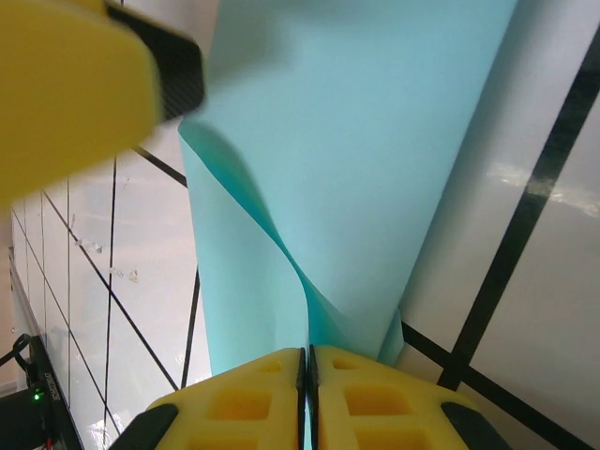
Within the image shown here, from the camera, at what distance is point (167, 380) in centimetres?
18.5

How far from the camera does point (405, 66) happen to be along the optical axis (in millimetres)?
73

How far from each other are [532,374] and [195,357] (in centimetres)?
13.2

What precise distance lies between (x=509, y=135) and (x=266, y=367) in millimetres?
65

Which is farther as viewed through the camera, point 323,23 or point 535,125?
point 323,23

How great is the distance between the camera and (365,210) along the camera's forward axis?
0.084 m

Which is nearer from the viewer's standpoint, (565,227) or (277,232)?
(565,227)

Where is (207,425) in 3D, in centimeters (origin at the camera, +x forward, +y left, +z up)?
(5.8, 1.4, -3.1)

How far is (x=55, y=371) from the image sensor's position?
16.11 inches

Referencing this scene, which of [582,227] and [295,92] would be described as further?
[295,92]

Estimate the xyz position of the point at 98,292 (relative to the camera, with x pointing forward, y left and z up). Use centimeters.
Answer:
(25.5, 13.9, -4.4)

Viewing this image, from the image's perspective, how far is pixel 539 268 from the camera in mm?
63

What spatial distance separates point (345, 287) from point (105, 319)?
0.724 ft

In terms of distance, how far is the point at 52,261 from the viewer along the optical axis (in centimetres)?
36.1

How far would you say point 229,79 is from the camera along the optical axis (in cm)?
11.5

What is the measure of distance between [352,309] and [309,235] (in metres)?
0.022

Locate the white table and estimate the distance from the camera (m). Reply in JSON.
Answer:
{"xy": [553, 309], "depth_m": 0.062}

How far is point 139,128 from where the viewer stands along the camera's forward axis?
5.3 cm
